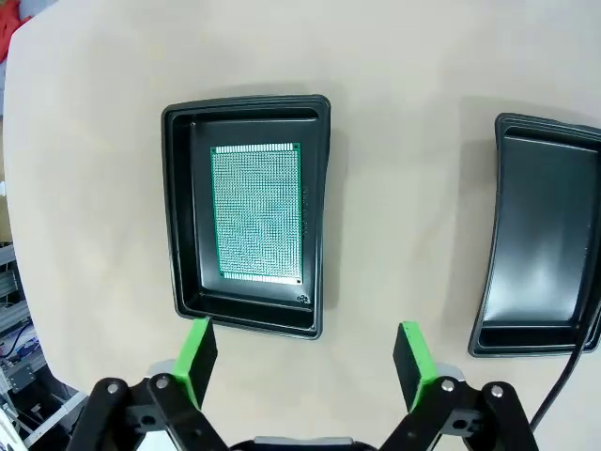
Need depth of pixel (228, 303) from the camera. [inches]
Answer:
12.0 in
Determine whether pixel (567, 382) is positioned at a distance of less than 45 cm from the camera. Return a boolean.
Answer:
true
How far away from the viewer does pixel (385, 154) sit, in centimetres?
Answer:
25.0 cm
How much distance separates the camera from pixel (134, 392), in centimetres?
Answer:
9.3 cm
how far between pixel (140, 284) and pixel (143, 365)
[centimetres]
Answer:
11.7 cm
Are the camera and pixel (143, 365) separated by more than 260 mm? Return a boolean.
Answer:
true
